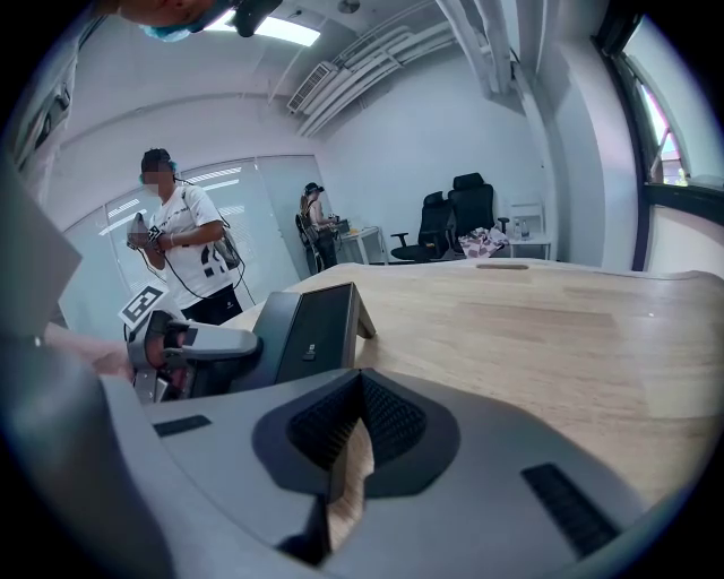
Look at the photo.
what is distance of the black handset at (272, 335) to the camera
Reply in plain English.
Depth: 0.16 m.

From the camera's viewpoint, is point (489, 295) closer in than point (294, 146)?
yes

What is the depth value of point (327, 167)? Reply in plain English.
Somewhere near 2.72 m.

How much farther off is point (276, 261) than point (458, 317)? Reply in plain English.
Close to 2.16 m.

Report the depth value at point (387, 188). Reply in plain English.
Estimated at 2.27 m.

